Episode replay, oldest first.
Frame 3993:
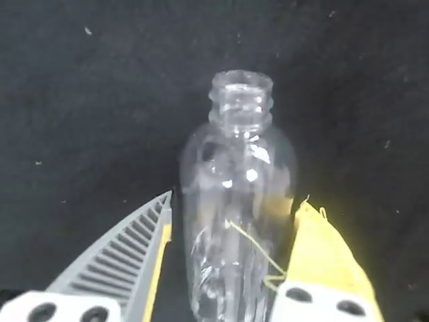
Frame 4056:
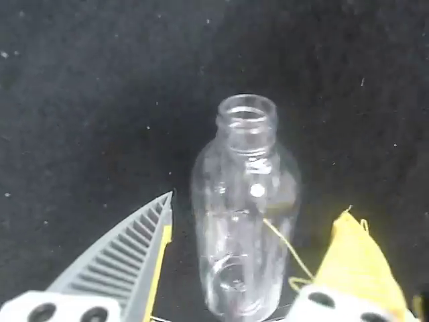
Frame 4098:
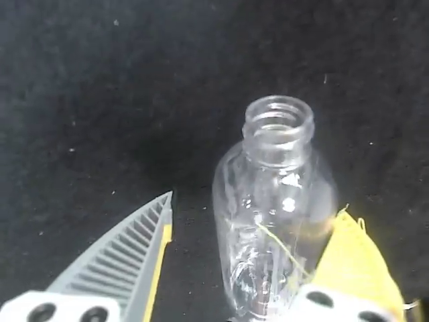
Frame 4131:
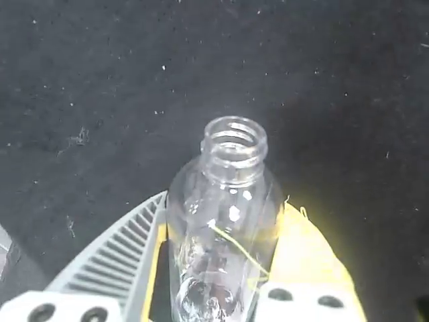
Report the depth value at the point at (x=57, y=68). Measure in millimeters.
143 millimeters, roughly.
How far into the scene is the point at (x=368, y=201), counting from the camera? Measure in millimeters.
170 millimeters from the camera.
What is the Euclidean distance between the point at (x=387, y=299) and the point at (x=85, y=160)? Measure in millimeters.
Close to 209 millimeters.
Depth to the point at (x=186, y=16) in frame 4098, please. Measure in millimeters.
Depth: 79 millimeters.
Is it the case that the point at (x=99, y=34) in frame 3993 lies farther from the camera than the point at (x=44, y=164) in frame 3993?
nope
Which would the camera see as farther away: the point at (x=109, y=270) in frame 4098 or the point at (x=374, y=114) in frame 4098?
I'd go with the point at (x=374, y=114) in frame 4098.
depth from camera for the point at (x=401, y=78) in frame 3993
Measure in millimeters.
That's 111 millimeters.
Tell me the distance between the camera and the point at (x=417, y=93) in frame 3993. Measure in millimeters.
Maybe 114 millimeters.
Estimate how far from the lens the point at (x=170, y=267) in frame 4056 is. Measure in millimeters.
170 millimeters, roughly.
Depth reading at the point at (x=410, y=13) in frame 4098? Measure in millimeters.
Roughly 88 millimeters from the viewpoint.
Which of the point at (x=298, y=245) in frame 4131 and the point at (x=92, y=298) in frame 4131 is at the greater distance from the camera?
Probably the point at (x=298, y=245) in frame 4131.
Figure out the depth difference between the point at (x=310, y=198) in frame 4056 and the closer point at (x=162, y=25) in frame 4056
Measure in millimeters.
Looks like 58 millimeters.
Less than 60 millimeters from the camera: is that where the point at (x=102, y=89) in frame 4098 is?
nope
